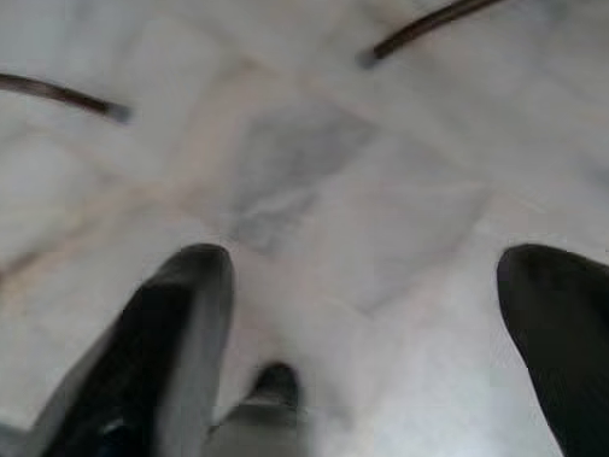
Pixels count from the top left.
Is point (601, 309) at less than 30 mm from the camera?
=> No.
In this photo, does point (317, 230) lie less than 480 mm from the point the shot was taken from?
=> No.
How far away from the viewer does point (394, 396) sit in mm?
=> Around 615 mm.
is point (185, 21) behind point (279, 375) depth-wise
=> Yes.
